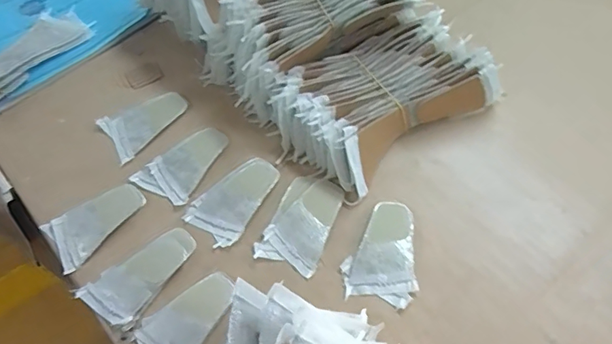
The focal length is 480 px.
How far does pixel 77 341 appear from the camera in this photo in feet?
3.551

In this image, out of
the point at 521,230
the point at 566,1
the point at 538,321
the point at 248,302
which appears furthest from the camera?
the point at 566,1

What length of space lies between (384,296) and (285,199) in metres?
0.134

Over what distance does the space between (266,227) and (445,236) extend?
0.172 meters

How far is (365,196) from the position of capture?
48.0cm

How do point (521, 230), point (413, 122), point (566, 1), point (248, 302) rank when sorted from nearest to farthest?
point (248, 302) → point (521, 230) → point (413, 122) → point (566, 1)

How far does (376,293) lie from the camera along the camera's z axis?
43.1 centimetres

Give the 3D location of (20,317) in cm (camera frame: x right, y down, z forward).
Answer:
(-67.7, 34.6, 113.9)

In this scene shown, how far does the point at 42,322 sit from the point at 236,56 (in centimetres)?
93.2

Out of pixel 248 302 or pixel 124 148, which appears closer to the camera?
pixel 248 302

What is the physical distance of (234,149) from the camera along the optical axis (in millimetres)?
526

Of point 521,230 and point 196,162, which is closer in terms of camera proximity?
point 521,230

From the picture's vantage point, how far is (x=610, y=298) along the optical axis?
419mm

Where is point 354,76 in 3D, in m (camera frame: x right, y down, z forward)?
(0.052, -0.103, 0.515)

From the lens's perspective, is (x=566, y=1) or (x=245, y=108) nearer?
(x=245, y=108)

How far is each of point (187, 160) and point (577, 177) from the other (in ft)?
1.326

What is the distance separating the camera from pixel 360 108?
1.614 ft

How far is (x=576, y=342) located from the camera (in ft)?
1.324

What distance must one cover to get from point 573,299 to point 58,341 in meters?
1.081

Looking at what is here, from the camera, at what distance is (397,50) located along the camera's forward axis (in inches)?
20.69

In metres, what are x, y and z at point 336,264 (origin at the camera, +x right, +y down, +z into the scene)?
(0.029, 0.086, 0.446)

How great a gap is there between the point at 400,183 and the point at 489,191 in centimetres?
9.0

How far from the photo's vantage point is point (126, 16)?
2.068ft
